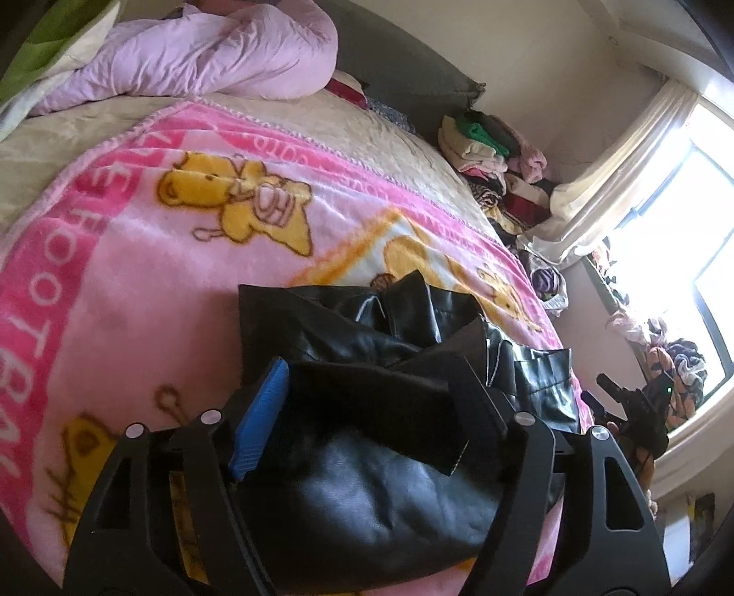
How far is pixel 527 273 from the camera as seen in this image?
4.960 feet

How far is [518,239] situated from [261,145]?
1.751 metres

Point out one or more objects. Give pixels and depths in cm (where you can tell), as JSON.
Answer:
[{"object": "black leather jacket", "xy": [367, 358]}, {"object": "lilac duvet", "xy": [207, 60]}, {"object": "pink bear-print blanket", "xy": [152, 257], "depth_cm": 18.8}, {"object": "window", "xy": [679, 257]}]

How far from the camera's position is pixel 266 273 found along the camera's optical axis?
0.264 metres

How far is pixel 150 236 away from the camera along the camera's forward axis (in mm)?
198

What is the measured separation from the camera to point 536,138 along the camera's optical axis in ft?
6.492

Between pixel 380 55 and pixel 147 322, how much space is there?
1.950 meters

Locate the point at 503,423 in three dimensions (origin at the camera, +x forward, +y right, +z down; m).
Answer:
(0.068, 0.039, 0.038)

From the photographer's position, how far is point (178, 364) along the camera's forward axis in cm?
16.0

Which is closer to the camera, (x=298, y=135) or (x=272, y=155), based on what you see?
(x=272, y=155)

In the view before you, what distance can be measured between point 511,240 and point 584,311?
72.7 cm

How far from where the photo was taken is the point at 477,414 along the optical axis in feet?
0.256

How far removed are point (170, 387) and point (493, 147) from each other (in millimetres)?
1856

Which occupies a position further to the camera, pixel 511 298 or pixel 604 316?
pixel 604 316

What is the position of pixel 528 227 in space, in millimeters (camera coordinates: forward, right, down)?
(1725, 1144, -458)

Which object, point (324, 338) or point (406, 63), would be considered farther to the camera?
point (406, 63)

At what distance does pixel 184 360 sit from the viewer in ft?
0.540

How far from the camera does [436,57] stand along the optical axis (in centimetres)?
141.8
